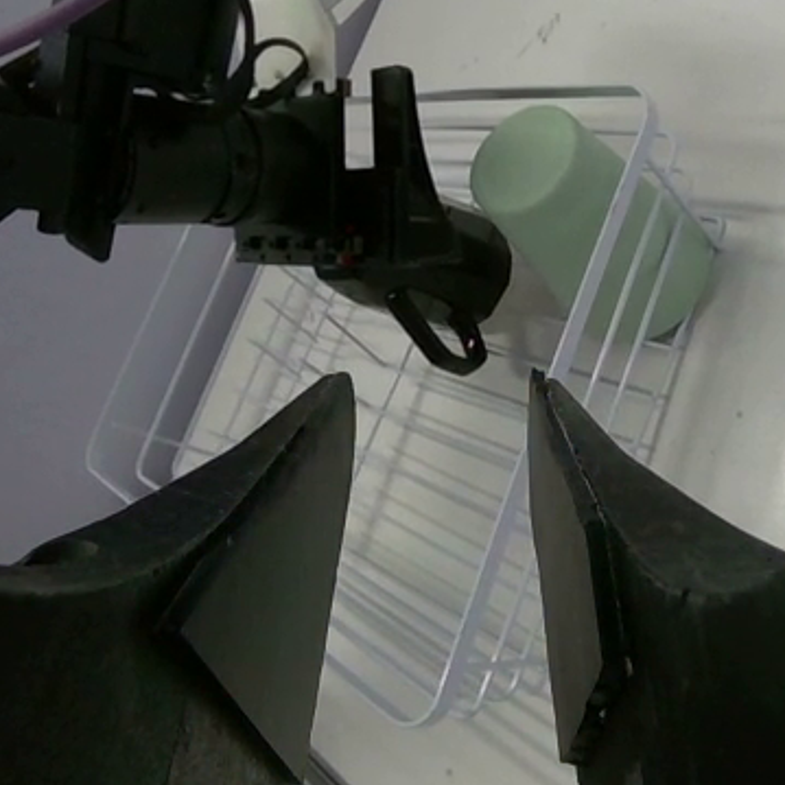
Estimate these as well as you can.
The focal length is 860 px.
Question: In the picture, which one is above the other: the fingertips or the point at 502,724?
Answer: the fingertips

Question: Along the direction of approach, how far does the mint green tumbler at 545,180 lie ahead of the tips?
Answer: 20.6 centimeters

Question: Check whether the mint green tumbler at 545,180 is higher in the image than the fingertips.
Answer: yes

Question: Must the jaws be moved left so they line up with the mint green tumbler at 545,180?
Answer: no

